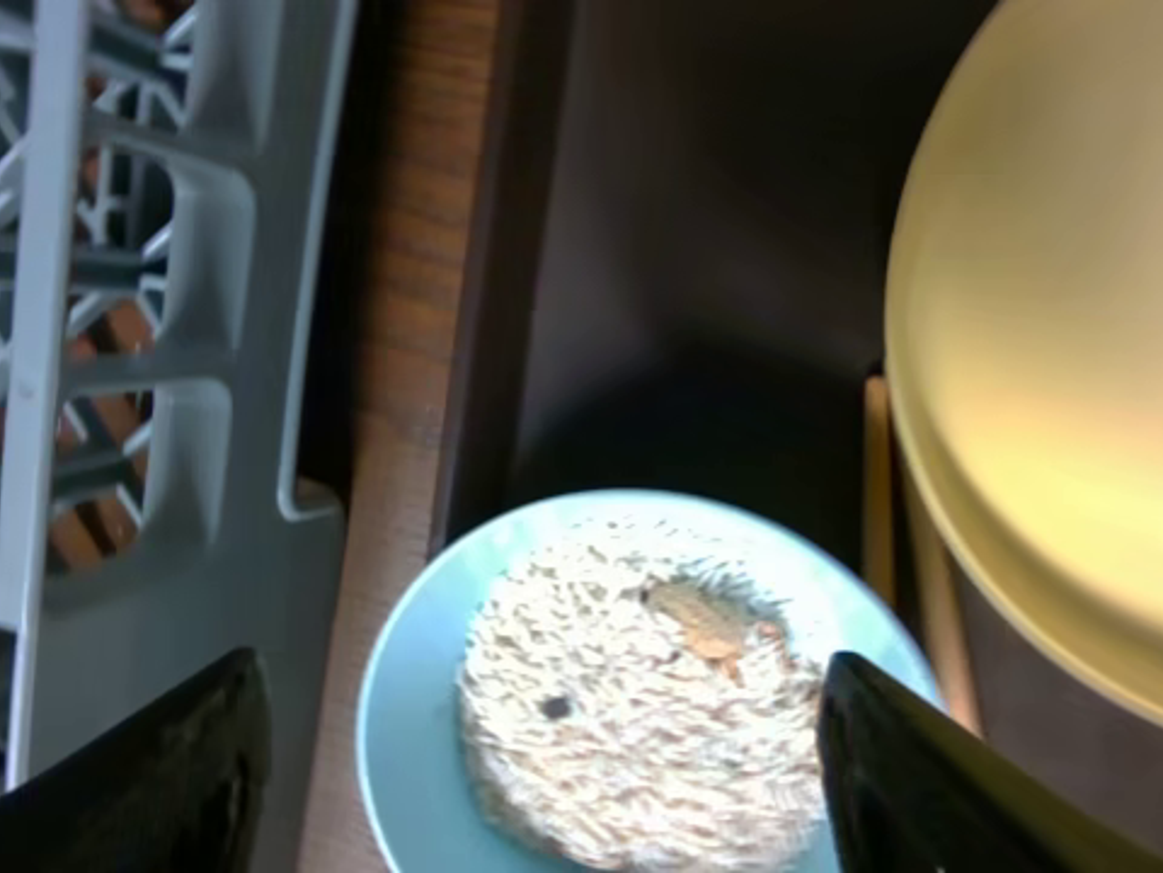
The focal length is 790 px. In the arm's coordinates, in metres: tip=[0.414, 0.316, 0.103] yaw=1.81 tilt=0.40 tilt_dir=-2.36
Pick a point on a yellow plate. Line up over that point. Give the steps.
Yellow plate: pixel (1106, 270)
Where the gripper would land: (623, 543)
Gap right in the image ≈ 0.102 m
Gap up in the image ≈ 0.064 m
Image right, in the arm's axes = (cos(yaw), sin(yaw)) = (cos(1.81), sin(1.81)) = (-0.237, 0.972)
Image up, in the arm's axes = (-sin(yaw), cos(yaw)) = (-0.972, -0.237)
Move = gap right · image right + gap up · image up = 0.102 · (-0.237, 0.972) + 0.064 · (-0.972, -0.237) = (-0.086, 0.084) m
Target = tip + move = (0.414, 0.316) + (-0.086, 0.084) = (0.328, 0.400) m
Distance to move = √((-0.086)² + 0.084²) = 0.120 m
Lined up to begin with (within 0.02 m)? 0.120 ≥ 0.02, so no
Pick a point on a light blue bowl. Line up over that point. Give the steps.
Light blue bowl: pixel (437, 837)
Where the gripper would land: (623, 543)
Gap right in the image ≈ -0.040 m
Gap up in the image ≈ -0.067 m
Image right, in the arm's axes = (cos(yaw), sin(yaw)) = (cos(1.81), sin(1.81)) = (-0.237, 0.972)
Image up, in the arm's axes = (-sin(yaw), cos(yaw)) = (-0.972, -0.237)
Move = gap right · image right + gap up · image up = -0.040 · (-0.237, 0.972) + (-0.067) · (-0.972, -0.237) = (0.075, -0.023) m
Target = tip + move = (0.414, 0.316) + (0.075, -0.023) = (0.489, 0.293) m
Distance to move = √(0.075² + (-0.023)²) = 0.078 m
Lined up to begin with (within 0.02 m)? 0.078 ≥ 0.02, so no
